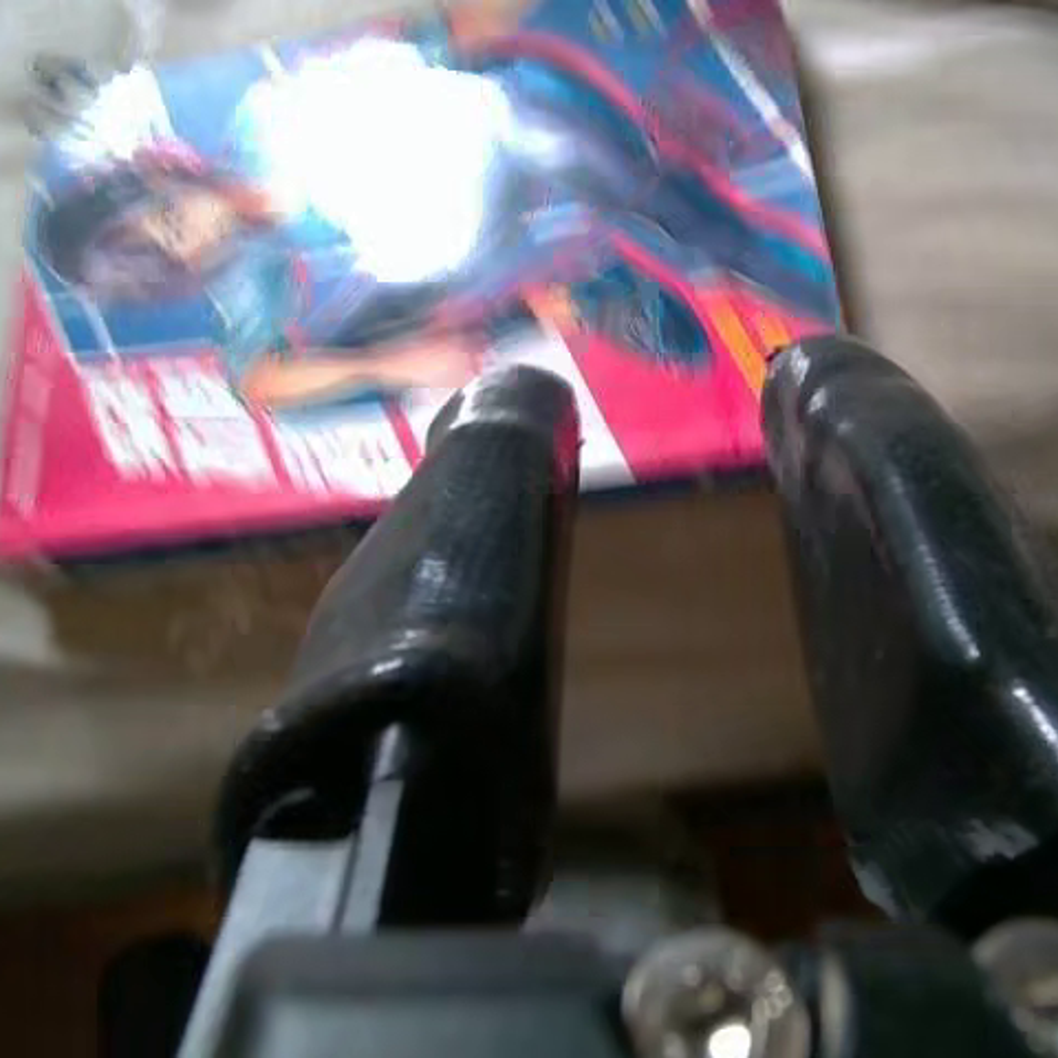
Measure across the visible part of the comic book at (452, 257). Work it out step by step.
True span ≈ 20.8 cm
Opposite edges: (22, 312), (818, 211)
Span in the image = √((818 − 22)² + (312 − 211)²) = 802 px
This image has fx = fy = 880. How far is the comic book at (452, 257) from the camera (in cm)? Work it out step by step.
Depth = focal length × true span ÷ span in the image = 880 × 20.8 ÷ 802 = 22.8 cm
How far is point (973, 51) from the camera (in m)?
0.22
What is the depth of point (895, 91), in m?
0.22
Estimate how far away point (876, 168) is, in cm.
21.3
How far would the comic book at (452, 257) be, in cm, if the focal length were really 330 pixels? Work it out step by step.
Depth = focal length × true span ÷ span in the image = 330 × 20.8 ÷ 802 = 8.6 cm
